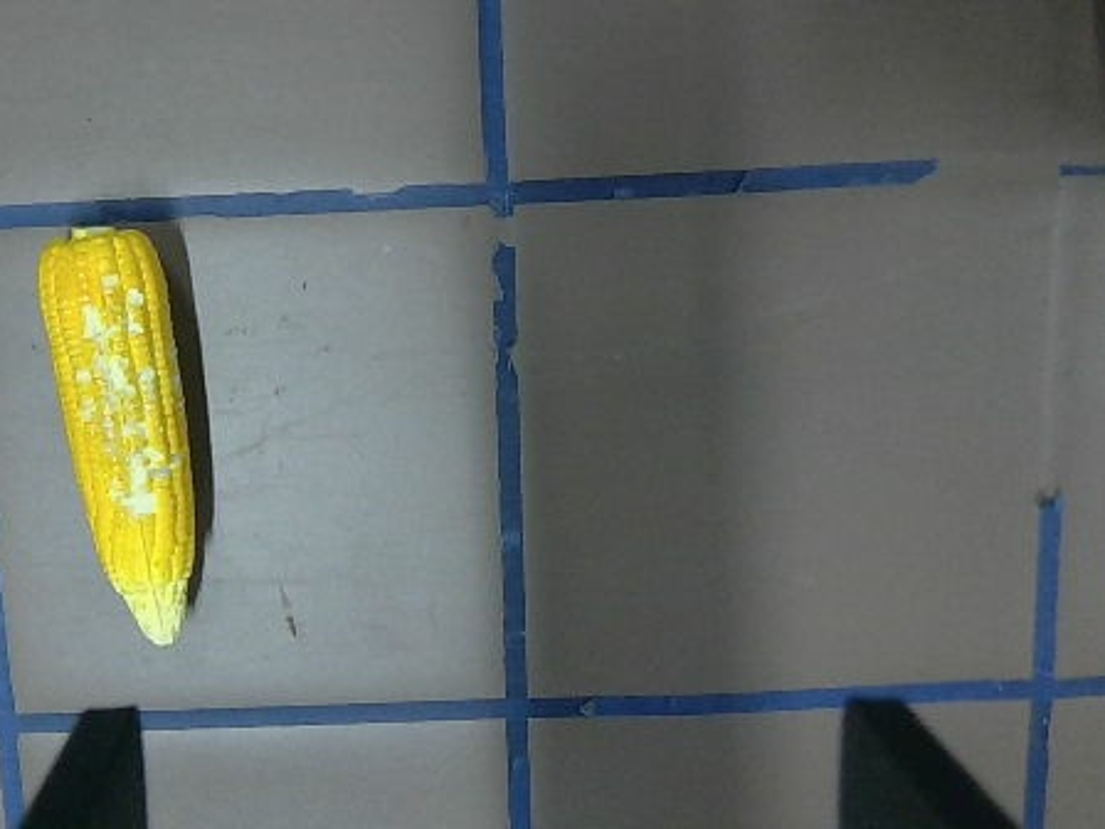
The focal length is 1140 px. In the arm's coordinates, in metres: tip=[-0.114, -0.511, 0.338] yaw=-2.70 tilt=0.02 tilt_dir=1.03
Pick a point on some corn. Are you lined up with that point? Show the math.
Corn: at (104, 292)
Where the gripper would land: (443, 353)
Error right in the picture ≈ -0.134 m
Error up in the picture ≈ 0.035 m
Picture right, in the arm's axes = (cos(yaw), sin(yaw)) = (cos(-2.70), sin(-2.70)) = (-0.904, -0.427)
Picture up, in the arm's axes = (-sin(yaw), cos(yaw)) = (0.427, -0.904)
Move = error right * picture right + error up * picture up = -0.134 * (-0.904, -0.427) + 0.035 * (0.427, -0.904) = (0.136, 0.026) m
Goal = tip + move = (-0.114, -0.511) + (0.136, 0.026) = (0.022, -0.485) m
Length of the move = sqrt(0.136^2 + 0.026^2) = 0.138 m
Lined up (within 0.02 m)? 0.138 >= 0.02, so no
